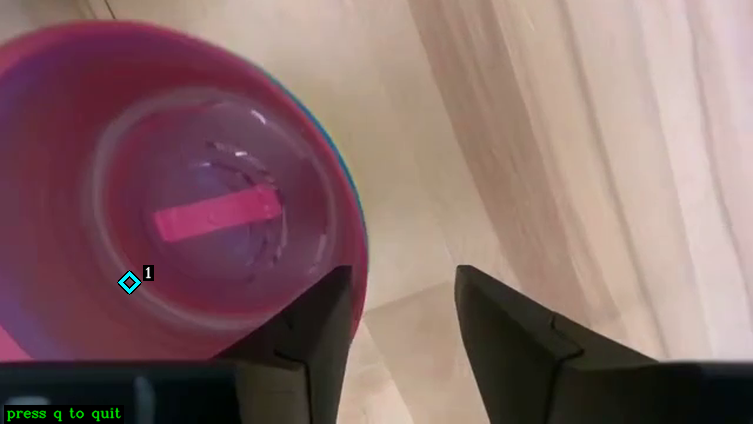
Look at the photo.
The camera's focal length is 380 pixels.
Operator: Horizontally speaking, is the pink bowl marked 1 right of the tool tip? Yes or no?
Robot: No
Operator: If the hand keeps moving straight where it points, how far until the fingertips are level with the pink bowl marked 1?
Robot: About 3.2 centimeters
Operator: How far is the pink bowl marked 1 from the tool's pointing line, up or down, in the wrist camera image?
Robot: Down: 2.1 centimeters
